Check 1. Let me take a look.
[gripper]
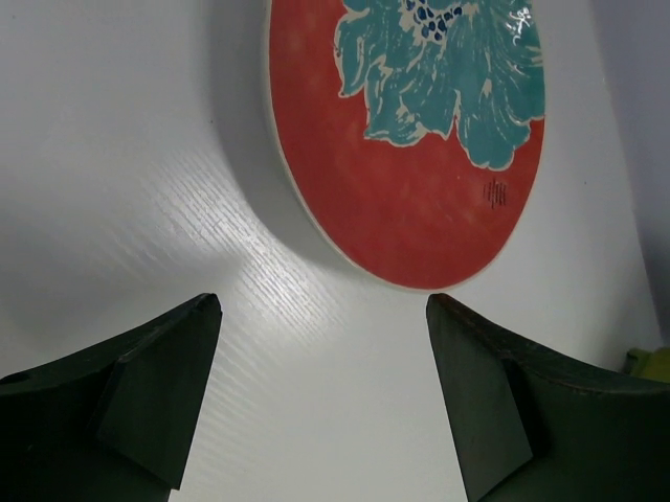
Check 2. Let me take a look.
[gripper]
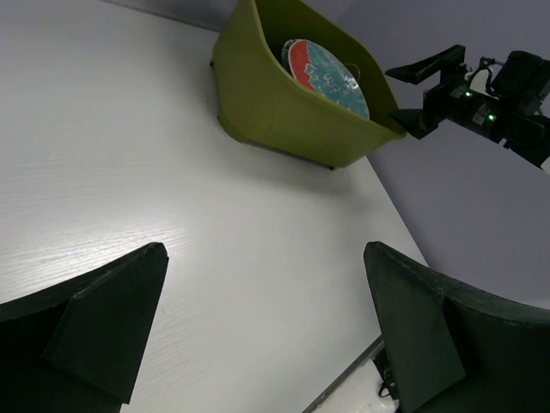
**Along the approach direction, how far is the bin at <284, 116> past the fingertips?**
Approx. 0.373 metres.

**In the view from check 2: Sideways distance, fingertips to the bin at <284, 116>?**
0.018 metres to the right.

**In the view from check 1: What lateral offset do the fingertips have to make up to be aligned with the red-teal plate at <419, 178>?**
0.051 metres to the right.

